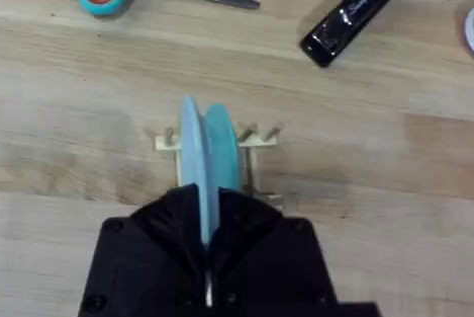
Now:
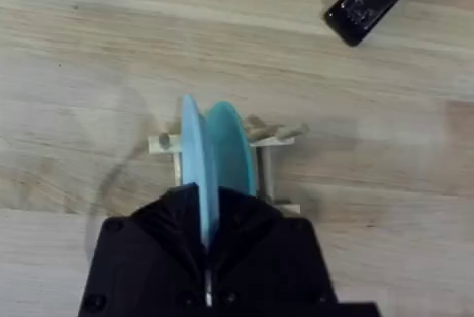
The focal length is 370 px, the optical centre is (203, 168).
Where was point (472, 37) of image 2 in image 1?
[424, 63]
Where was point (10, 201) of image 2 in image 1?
[40, 188]
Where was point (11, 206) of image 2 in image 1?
[40, 192]
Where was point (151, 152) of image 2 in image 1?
[157, 150]
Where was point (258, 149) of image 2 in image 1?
[246, 148]
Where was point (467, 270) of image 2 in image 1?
[431, 258]
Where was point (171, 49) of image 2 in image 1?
[175, 69]
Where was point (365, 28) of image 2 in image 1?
[332, 54]
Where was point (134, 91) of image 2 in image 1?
[145, 102]
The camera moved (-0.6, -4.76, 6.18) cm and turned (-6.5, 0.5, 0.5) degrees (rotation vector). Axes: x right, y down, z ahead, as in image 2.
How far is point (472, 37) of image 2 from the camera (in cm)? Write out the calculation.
Match in image 1: (424, 63)
Lens distortion: small
Without the rotation = (424, 63) rotated by (6.5, -0.5, -0.5) degrees = (427, 15)
Shift in x = 427 - 472 = -45 px
Pixels from centre = 427 - 203 = 224 px
Depth = (focal length * move right - pixels from centre * move ahead) / shift = (370 * (-0.6) - 224 * 6.18) / (-45) = (-222 - 1384.32) / (-45) = -1606.32 / (-45) = 35.7 cm
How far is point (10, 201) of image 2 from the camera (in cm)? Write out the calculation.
Match in image 1: (40, 188)
Lens distortion: small
Without the rotation = (40, 188) rotated by (6.5, -0.5, -0.5) degrees = (36, 147)
Shift in y = 147 - 201 = -54 px
Pixels from centre = 147 - 168 = -21 px
Depth = (focal length * move down - pixels from centre * move ahead) / shift = (370 * (-4.76) - (-21) * 6.18) / (-54) = (-1761.2 - (-129.78)) / (-54) = -1631.42 / (-54) = 30.2 cm
